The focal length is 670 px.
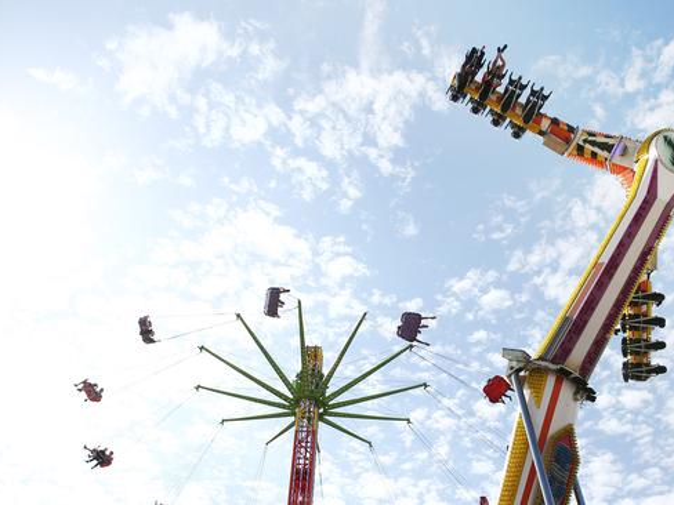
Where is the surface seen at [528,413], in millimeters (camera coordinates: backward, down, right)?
(-21425, 5182, 6160)

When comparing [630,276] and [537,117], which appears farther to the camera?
[537,117]

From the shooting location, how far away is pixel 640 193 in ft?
81.1

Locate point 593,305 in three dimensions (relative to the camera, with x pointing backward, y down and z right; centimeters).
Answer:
(-2295, 184, 888)

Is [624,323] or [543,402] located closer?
[543,402]

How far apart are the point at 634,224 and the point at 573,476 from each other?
925 cm

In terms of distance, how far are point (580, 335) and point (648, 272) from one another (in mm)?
7491

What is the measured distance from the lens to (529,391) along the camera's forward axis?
22.3 m

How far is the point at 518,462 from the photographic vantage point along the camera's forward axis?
21.5m

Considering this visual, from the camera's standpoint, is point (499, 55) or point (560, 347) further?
point (499, 55)

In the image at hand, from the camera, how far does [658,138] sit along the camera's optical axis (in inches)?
1037

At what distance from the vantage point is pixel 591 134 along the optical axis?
30289 mm

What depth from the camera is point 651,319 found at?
89.0ft

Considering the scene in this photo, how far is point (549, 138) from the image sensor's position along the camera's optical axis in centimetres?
3087

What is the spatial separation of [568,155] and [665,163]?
5854mm

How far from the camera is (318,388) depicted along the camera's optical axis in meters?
31.9

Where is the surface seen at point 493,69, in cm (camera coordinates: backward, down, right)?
(-3020, -829, 710)

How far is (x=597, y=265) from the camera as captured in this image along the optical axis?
23.6 metres

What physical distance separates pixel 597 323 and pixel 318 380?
14099 millimetres

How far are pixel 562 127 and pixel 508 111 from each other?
2669 mm

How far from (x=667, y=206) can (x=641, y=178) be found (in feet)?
4.76
